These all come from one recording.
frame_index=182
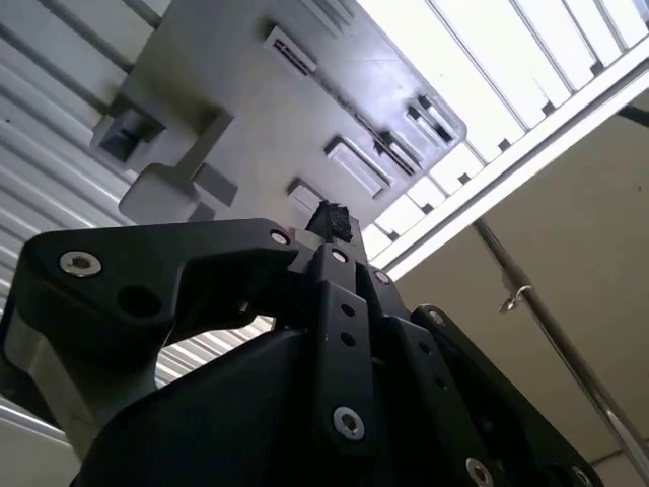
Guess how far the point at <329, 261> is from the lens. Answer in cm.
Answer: 11.2 cm or so.
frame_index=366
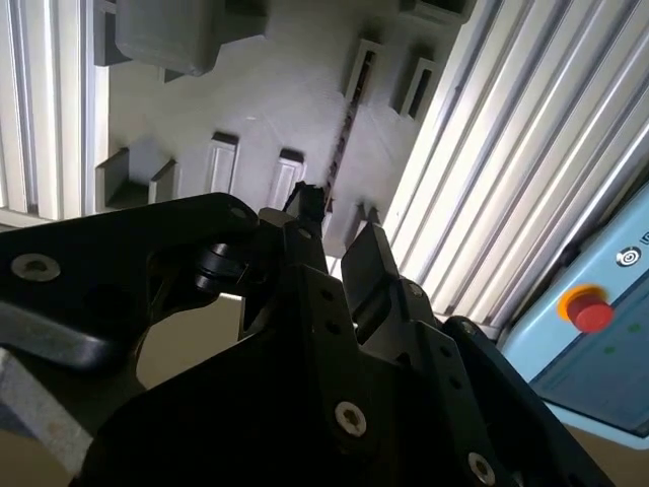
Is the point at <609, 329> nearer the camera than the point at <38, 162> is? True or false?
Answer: False.
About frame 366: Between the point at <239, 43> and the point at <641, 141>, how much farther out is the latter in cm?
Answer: It's 4.1 cm deeper.
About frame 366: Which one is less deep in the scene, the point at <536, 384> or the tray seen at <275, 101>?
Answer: That would be the tray seen at <275, 101>.
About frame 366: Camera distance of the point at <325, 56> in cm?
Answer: Its depth is about 24.9 cm.
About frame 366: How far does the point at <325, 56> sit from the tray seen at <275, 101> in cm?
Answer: I get 4.3 cm.
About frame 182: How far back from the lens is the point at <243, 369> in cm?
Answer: That's 7.2 cm.
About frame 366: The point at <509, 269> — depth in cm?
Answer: The camera is 34.0 cm from the point at <509, 269>.
